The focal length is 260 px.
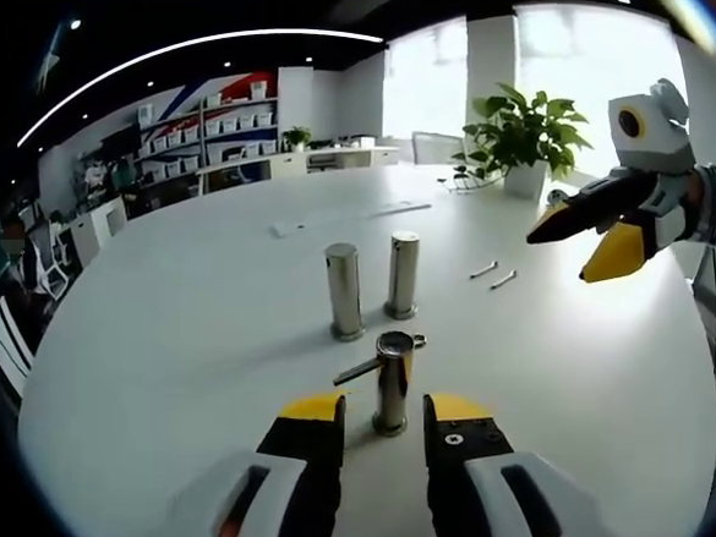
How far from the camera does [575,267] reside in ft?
0.880

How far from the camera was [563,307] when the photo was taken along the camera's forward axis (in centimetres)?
19.4

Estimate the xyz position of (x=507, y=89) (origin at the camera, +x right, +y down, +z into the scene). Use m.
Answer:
(0.430, -0.551, 0.547)

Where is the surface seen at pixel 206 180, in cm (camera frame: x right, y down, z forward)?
(-259.8, -151.7, 370.1)

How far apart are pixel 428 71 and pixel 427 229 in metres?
3.663

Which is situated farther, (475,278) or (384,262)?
(384,262)

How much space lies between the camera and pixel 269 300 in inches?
8.79

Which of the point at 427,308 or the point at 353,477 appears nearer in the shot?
the point at 353,477

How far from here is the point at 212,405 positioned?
12.5cm

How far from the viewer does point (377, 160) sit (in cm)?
307.2

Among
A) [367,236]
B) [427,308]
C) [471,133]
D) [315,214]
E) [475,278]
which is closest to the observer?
[427,308]

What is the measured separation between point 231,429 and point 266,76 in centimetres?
568.7

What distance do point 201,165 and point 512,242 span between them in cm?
510.8

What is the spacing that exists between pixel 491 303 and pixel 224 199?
688 millimetres

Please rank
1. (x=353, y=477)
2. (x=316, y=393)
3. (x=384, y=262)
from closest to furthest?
(x=353, y=477)
(x=316, y=393)
(x=384, y=262)

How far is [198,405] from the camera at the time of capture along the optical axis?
0.406ft

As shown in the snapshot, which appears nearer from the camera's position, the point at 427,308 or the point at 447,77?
the point at 427,308

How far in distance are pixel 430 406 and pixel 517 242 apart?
33.2 centimetres

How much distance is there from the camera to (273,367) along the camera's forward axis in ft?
0.511

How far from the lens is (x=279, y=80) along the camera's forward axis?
3917 mm

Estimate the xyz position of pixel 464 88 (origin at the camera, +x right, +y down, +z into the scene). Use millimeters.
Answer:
(1218, -2204, 2390)

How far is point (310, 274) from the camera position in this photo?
0.260 metres

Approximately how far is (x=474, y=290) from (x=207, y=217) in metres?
0.534
